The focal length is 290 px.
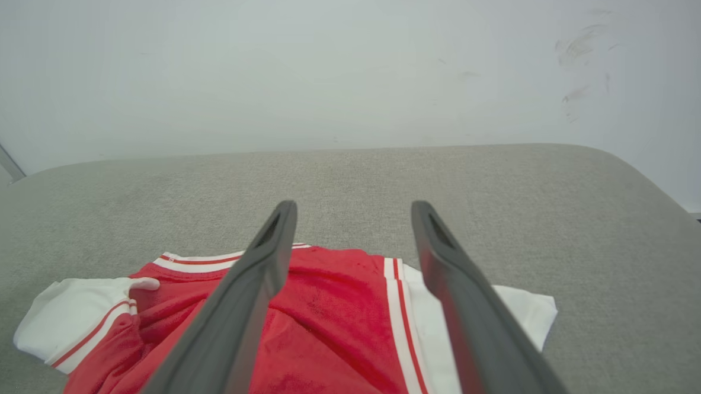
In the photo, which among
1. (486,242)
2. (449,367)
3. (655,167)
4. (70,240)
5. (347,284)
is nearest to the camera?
(449,367)

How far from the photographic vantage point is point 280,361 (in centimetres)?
16.4

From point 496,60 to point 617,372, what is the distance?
1.634ft

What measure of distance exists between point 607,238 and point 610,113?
42.0 centimetres

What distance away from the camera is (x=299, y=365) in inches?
6.43

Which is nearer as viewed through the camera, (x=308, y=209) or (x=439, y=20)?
(x=308, y=209)

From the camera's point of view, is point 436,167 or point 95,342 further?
point 436,167

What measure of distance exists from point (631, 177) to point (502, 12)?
1.061ft

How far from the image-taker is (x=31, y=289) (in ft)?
0.93

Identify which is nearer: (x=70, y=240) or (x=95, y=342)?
(x=95, y=342)

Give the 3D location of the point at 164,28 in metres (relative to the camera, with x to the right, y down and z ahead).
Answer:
(-0.358, -0.324, 0.537)

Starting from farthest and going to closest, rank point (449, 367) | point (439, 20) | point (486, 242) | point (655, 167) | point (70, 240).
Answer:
point (655, 167), point (439, 20), point (70, 240), point (486, 242), point (449, 367)

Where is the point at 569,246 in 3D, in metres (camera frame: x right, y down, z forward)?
(0.209, 0.048, 0.271)

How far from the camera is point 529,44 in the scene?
491 millimetres

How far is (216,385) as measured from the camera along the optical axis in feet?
0.18

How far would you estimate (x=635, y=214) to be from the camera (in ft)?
0.99

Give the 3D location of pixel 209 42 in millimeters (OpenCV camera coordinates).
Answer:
(-272, -298, 546)

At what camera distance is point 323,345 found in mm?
189

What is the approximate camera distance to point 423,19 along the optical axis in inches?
19.24

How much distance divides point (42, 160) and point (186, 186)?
2.370 feet

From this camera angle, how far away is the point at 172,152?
0.70 meters

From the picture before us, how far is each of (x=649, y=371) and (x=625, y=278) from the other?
81mm

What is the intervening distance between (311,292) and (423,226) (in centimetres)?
15.9
